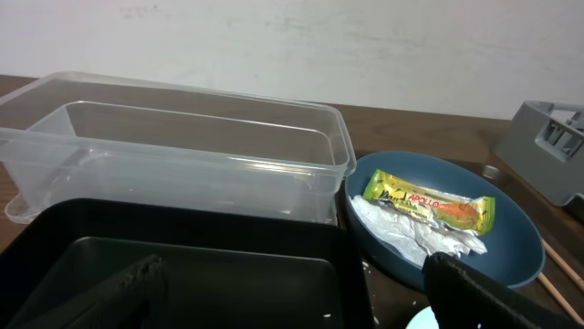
In the comparison between the surface at 528,107 and the surface at 434,61, the closer to the camera is the surface at 528,107.
Weighing the surface at 2,132 against the surface at 228,127 for camera distance, the nearer is the surface at 2,132.
The range from the camera to the surface at 364,244 is 27.9 centimetres.
The image puts the surface at 256,175 at a depth of 25.1 centimetres.
From where the picture was taken, the surface at 186,177 is about 25.3 centimetres away.
